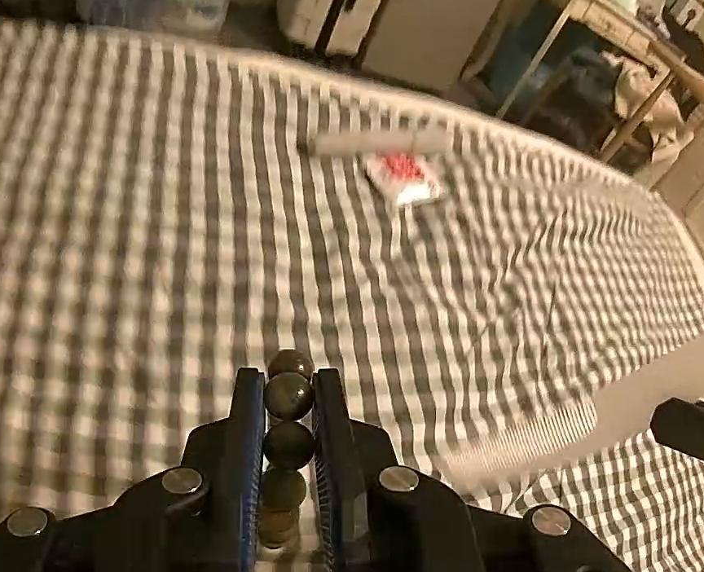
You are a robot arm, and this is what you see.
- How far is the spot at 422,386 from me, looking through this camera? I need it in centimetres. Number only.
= 31.7
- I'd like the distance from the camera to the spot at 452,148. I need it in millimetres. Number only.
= 449
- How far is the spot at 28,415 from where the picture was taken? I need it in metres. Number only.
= 0.210
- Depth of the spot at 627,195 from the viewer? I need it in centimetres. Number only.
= 57.4
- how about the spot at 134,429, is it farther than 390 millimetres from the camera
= No
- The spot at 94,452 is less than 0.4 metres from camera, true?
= Yes
